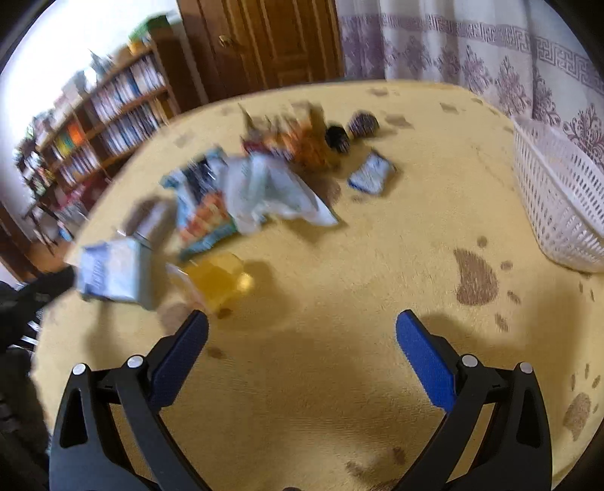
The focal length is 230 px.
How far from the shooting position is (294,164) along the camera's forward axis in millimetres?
183

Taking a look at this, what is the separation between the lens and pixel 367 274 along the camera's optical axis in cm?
14.2

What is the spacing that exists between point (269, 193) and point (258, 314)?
0.283 feet

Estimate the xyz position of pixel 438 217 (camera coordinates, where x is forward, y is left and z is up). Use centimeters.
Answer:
(15.8, -10.9, 2.4)

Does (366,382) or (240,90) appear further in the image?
(240,90)

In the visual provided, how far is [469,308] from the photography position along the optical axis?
0.369 feet

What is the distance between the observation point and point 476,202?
0.521 feet

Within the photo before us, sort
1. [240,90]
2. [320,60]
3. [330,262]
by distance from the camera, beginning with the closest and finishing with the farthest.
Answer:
[330,262], [320,60], [240,90]

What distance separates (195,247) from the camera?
6.78 inches

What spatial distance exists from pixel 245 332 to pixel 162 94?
1.298 m

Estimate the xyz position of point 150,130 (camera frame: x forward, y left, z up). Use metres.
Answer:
(1.035, 0.880, 0.691)

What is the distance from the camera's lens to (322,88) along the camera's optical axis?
390 mm

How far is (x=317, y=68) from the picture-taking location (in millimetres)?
950

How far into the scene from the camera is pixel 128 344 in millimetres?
135

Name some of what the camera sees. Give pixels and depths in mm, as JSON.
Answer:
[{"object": "white bag", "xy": [272, 188], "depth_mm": 170}, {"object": "cracker pack", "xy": [113, 273], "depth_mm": 150}]

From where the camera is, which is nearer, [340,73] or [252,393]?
[252,393]

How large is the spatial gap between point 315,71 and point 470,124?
104.4 cm

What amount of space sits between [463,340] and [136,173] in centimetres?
47.7
